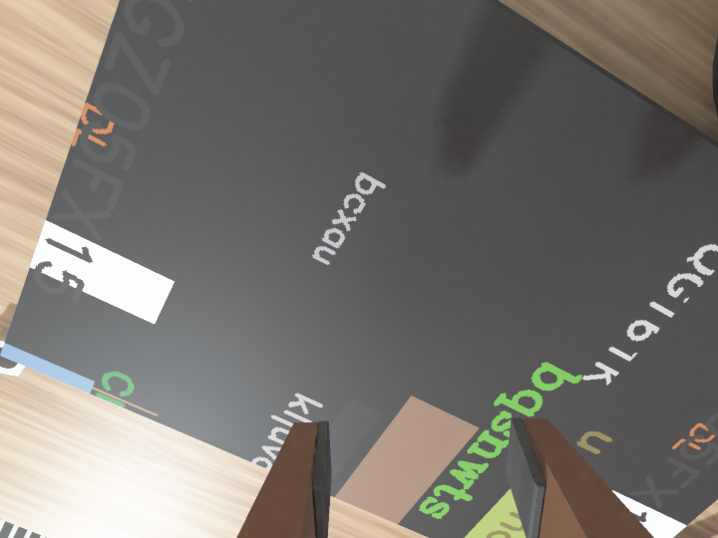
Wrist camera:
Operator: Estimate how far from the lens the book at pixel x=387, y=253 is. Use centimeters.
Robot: 14.1 centimeters
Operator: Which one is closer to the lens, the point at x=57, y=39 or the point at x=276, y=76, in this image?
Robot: the point at x=276, y=76
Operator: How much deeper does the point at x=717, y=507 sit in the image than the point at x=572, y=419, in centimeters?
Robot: 5.2 centimeters
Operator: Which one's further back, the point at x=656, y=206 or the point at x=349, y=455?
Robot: the point at x=349, y=455
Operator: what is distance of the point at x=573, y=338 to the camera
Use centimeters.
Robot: 15.0 centimeters
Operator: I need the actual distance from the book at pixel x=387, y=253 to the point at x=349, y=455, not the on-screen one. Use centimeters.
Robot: 6.5 centimeters
